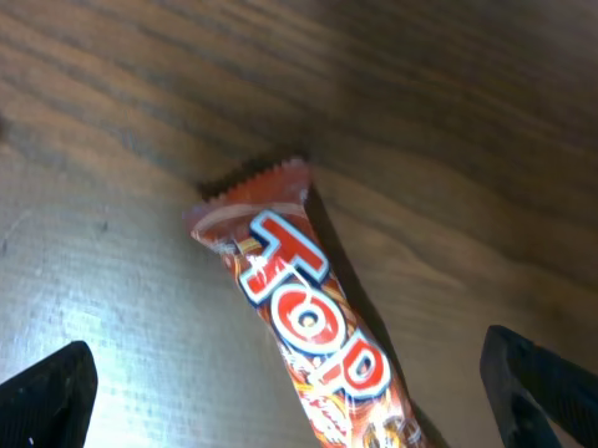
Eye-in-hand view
Query: Let me know the depth of the orange snack bar seen at (x=312, y=330).
Options: 37.5 cm | 24.2 cm | 15.6 cm
Result: 15.6 cm
Query: i need the depth for point (x=172, y=120)
Options: 16.2 cm | 30.2 cm | 8.7 cm
Result: 16.2 cm
Query: Tell me the distance from the camera to point (x=216, y=427).
Options: 17.9 cm | 5.7 cm | 31.7 cm | 10.1 cm
Result: 17.9 cm
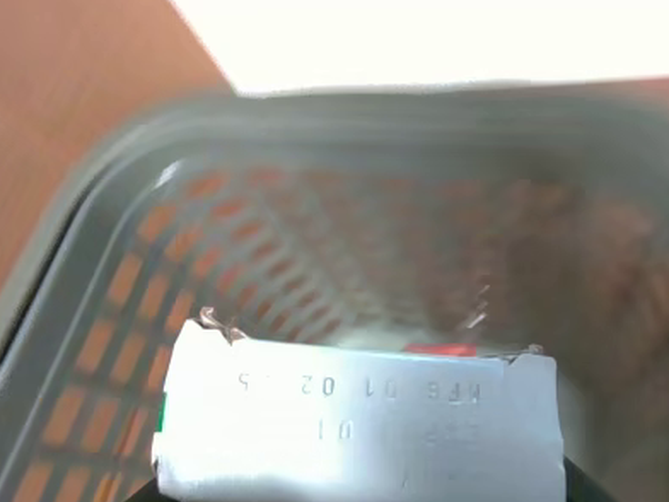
Query: Let me know the depth of the grey basket seen at (x=77, y=253).
Options: 7.9 cm | 27.8 cm | 14.8 cm
Result: 27.8 cm
Query: i need the depth for point (x=504, y=36)
Options: 51.6 cm | 103.4 cm
Result: 51.6 cm
Query: Tell me the distance from the camera to point (x=488, y=446).
Options: 6.6 cm | 3.7 cm | 2.1 cm | 1.2 cm
Result: 6.6 cm
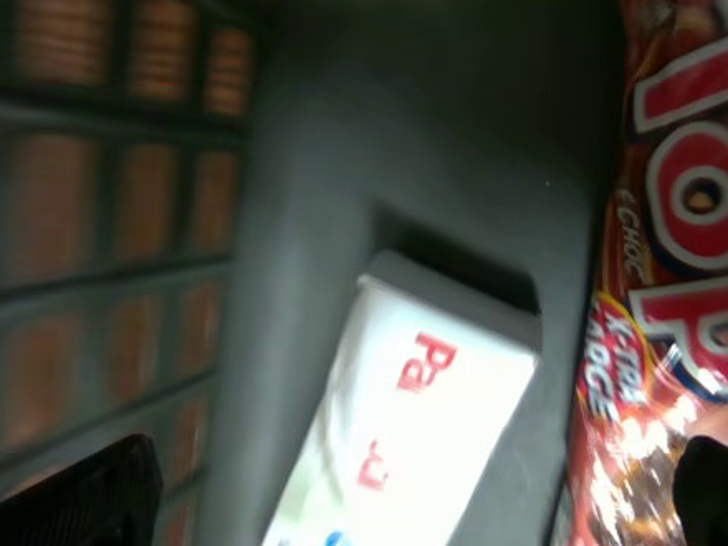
Query: Let me know the depth of the red foil snack wrapper seen at (x=694, y=225).
Options: 12.1 cm | 6.1 cm
Result: 12.1 cm
Query: i need the depth for point (x=313, y=414)
Options: 30.7 cm | 11.2 cm | 18.5 cm | 6.7 cm
Result: 18.5 cm
Query: Tell me the distance from the camera to point (x=550, y=440).
Options: 3.8 cm | 16.0 cm | 32.9 cm | 7.8 cm
Result: 16.0 cm
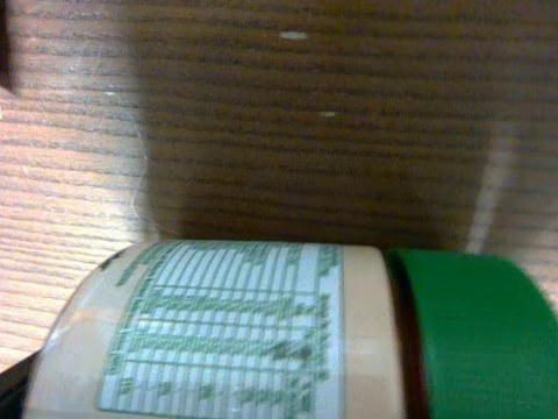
Query: Let me know the depth of the bottle seen at (x=264, y=338).
Options: 5.8 cm | 3.3 cm
Result: 5.8 cm
Query: i need the depth for point (x=514, y=172)
Options: 8.5 cm | 15.8 cm
Result: 8.5 cm
Query: Tell me the distance from the camera to point (x=230, y=151).
Options: 13.6 cm | 9.2 cm
Result: 9.2 cm
